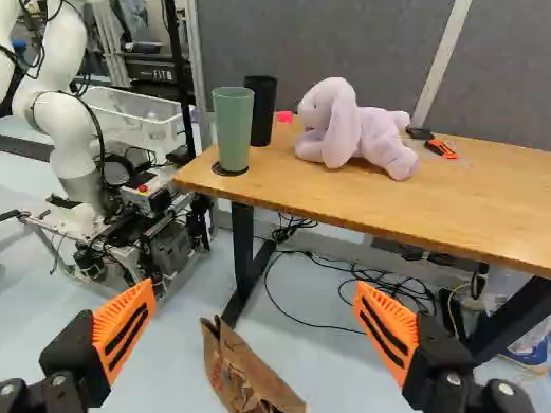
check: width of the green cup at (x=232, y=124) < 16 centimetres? yes
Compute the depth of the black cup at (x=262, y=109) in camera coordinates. roughly 64.8 centimetres
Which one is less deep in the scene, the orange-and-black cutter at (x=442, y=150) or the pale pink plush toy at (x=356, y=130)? the pale pink plush toy
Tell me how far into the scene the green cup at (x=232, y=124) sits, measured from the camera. roughly 52.8 centimetres
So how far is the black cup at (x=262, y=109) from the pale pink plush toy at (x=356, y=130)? roughly 24.2 centimetres
